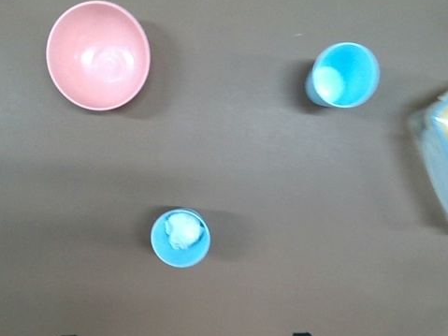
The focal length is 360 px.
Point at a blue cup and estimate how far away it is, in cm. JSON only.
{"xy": [342, 80], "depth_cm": 50.7}
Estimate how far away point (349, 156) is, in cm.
53.2
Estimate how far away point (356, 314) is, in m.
0.573
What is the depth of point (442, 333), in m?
0.575
